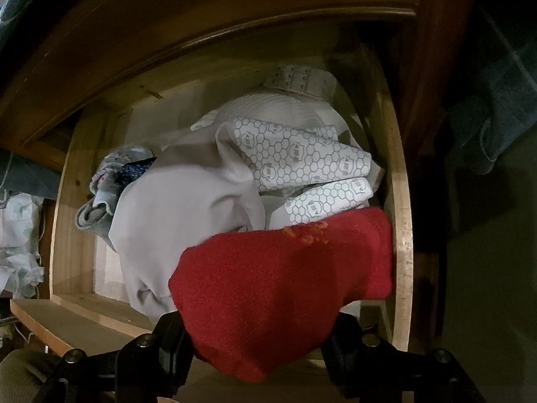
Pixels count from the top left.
(1) How wide is the red knitted garment at (279, 280) from the gripper's point of view? Report lengths in inches.
Solution: 1.9in
(2) Between the red knitted garment at (279, 280) and the pale grey garment at (175, 209), which is at greater depth?
Solution: The pale grey garment
